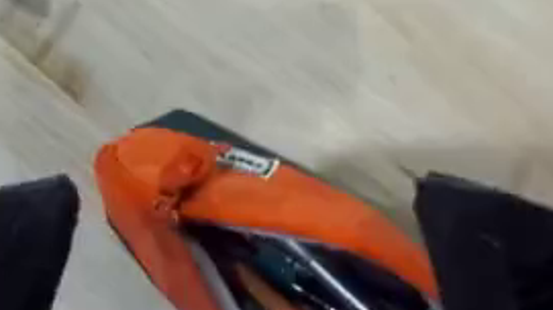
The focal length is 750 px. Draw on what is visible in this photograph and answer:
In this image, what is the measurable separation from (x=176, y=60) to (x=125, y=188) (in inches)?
4.24

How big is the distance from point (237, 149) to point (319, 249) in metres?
0.065

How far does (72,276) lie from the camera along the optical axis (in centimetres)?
41.8

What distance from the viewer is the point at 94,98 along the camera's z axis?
422mm

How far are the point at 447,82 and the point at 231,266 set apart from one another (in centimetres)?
15.5

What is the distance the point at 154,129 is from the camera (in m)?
0.390

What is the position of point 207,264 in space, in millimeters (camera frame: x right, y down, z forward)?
(-30, 47, 320)

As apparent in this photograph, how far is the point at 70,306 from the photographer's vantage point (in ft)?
1.371

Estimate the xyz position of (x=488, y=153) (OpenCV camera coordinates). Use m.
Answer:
(0.112, -0.001, 0.402)

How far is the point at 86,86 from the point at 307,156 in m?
0.132

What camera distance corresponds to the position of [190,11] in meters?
0.420

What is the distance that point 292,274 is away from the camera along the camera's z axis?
37.2 centimetres

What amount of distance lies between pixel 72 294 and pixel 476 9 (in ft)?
0.897

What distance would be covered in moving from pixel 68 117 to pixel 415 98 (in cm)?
19.5

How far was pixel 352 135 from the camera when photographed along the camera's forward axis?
409mm

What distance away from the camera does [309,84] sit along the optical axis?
0.412m

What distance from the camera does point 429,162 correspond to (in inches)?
15.93

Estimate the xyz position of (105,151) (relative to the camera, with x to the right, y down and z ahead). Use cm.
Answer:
(-8.5, -0.2, 36.7)
